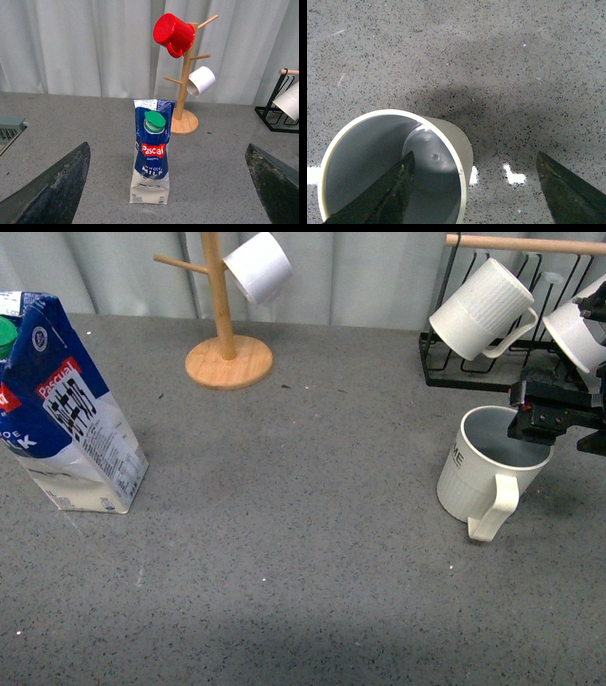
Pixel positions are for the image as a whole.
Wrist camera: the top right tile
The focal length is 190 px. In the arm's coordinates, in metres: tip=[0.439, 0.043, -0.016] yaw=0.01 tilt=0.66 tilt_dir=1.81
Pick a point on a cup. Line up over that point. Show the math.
Cup: at (368, 154)
Going straight down, the gripper lands at: (471, 156)
Offset right in the picture ≈ -0.074 m
Offset up in the picture ≈ -0.004 m
Picture right, in the arm's axes = (cos(yaw), sin(yaw)) = (cos(0.01), sin(0.01)) = (1.000, 0.010)
Picture up, in the arm's axes = (-sin(yaw), cos(yaw)) = (-0.010, 1.000)
Move = offset right × picture right + offset up × picture up = -0.074 × (1.000, 0.010) + (-0.004) × (-0.010, 1.000) = (-0.074, -0.005) m
Target = tip + move = (0.439, 0.043) + (-0.074, -0.005) = (0.365, 0.038) m
Length of the move = √((-0.074)² + (-0.005)²) = 0.074 m
Lined up to begin with (within 0.02 m)? 0.074 ≥ 0.02, so no
